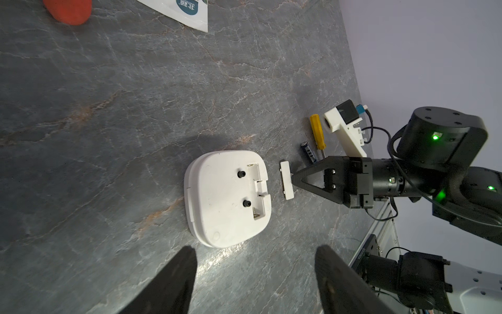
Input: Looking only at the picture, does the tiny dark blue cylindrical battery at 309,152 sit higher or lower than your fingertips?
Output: higher
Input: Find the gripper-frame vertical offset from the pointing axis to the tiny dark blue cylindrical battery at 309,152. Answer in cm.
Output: down by 5.4
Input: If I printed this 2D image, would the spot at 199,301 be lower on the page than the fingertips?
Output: yes
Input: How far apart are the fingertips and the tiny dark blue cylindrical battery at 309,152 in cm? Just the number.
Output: 25.7
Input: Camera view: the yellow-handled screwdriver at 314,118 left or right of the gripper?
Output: right
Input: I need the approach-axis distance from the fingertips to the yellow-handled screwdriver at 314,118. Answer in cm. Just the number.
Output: 27.5
